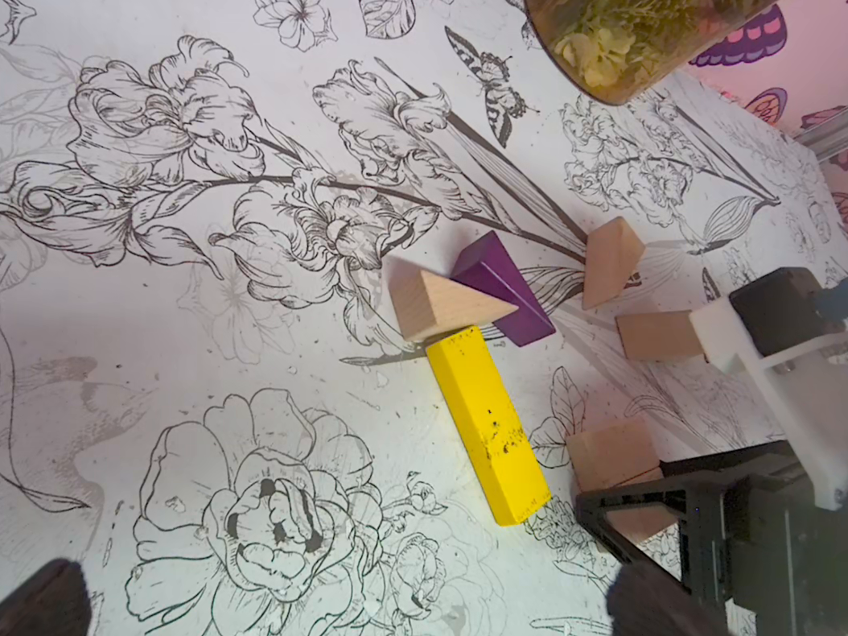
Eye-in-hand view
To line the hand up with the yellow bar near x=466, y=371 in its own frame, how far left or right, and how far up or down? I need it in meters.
right by 0.06 meters, down by 0.07 meters
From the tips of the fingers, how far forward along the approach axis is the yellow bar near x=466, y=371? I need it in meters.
0.17 meters
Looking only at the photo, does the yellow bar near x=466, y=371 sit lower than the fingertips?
no
